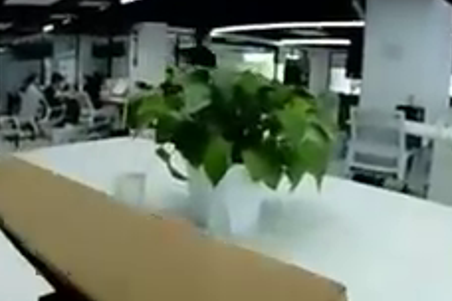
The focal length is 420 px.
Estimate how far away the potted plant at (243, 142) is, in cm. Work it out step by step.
True span ≈ 24.7 cm
Edge pixels: (193, 69), (275, 188)
Span in the image = √((275 - 193)² + (188 - 69)²) = 145 px
Distance from the camera = focal length · true span / span in the image = 420 · 24.7 / 145 = 71.5 cm
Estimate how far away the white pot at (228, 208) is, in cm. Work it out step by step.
True span ≈ 13.8 cm
Edge pixels: (191, 200), (264, 200)
Span in the image = 264 - 191 = 73 px
Distance from the camera = focal length · true span / span in the image = 420 · 13.8 / 73 = 79.4 cm
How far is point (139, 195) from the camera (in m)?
0.81
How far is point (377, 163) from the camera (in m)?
3.25
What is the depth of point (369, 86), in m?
5.23
